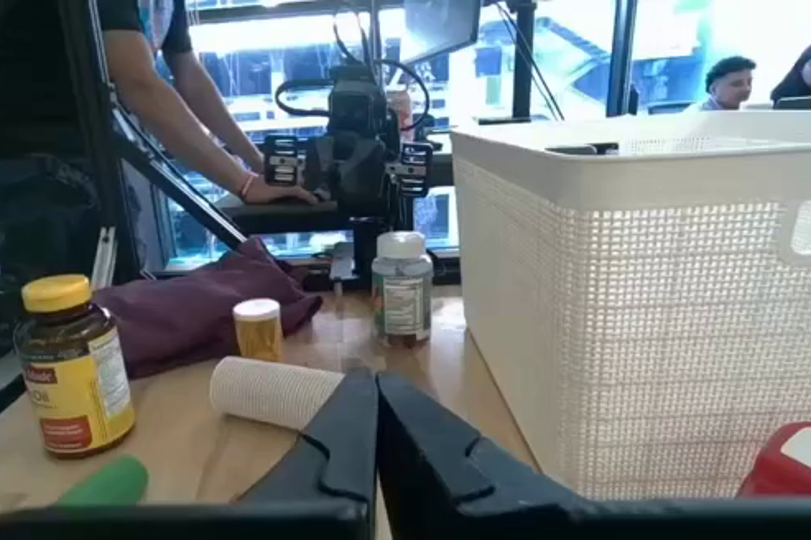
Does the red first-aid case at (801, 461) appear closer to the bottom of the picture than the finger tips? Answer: yep
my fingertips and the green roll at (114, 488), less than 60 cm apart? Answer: yep
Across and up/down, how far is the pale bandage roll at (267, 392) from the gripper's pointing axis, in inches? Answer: left 2.5 in / down 6.8 in
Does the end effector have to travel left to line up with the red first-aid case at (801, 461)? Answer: nope
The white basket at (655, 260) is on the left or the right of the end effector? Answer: right
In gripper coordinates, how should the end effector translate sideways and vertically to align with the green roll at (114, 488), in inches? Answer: left 6.1 in / down 7.3 in
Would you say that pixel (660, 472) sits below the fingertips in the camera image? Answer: yep
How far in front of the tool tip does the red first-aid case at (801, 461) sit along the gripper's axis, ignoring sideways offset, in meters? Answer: 0.103 m
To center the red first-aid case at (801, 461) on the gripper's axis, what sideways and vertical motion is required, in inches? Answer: right 7.9 in / down 3.9 in
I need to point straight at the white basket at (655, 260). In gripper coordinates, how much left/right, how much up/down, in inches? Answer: right 5.8 in / down 0.8 in
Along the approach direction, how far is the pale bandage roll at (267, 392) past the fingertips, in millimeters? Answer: 285 mm
